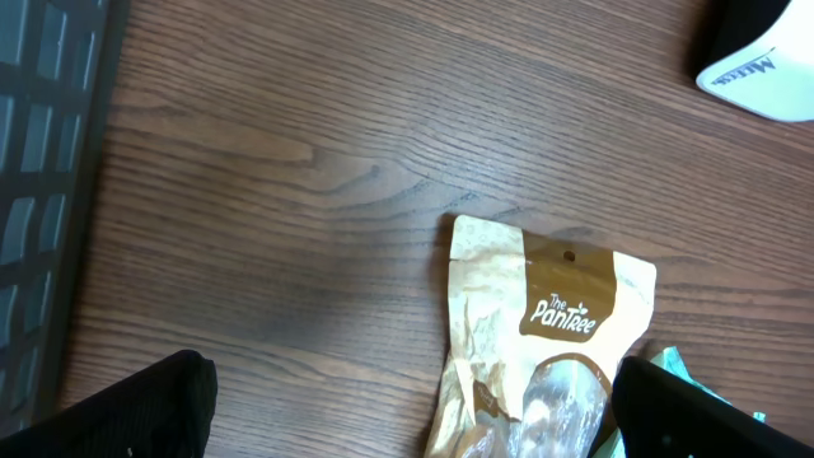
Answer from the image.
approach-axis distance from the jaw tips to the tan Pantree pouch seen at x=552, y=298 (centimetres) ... 12.3
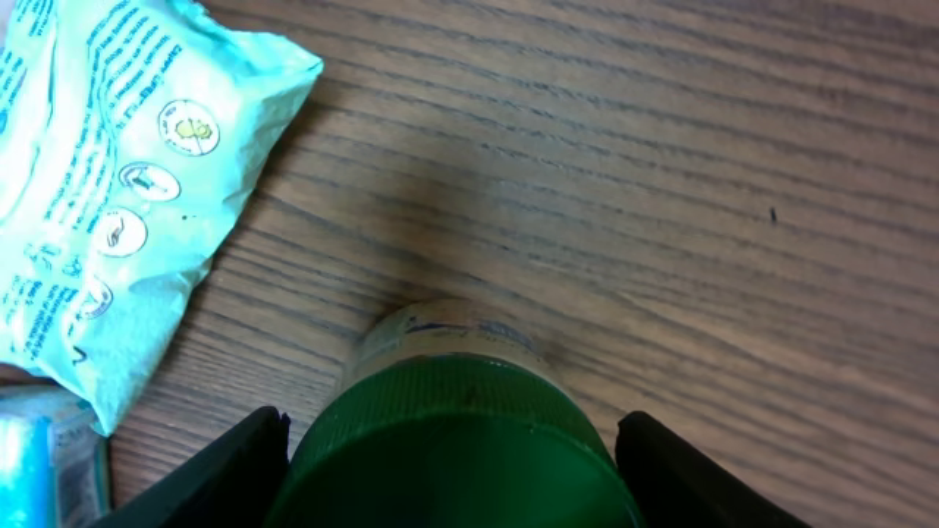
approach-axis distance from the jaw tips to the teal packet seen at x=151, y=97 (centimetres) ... 3.8
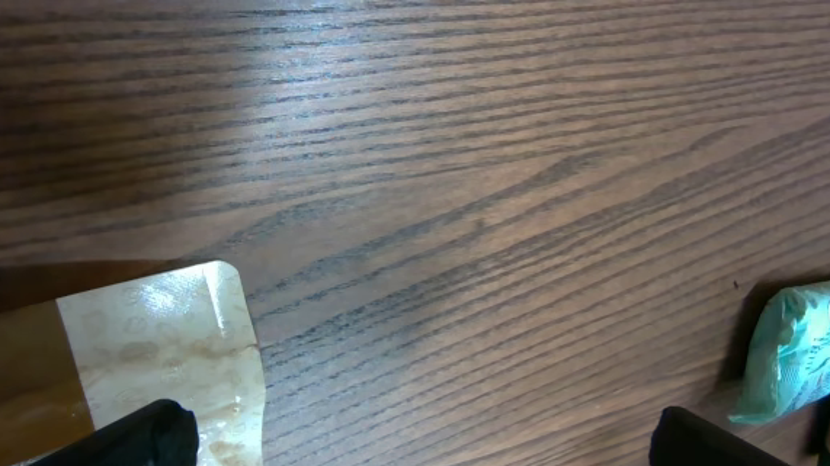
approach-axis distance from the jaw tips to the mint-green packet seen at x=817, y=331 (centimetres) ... 11.9
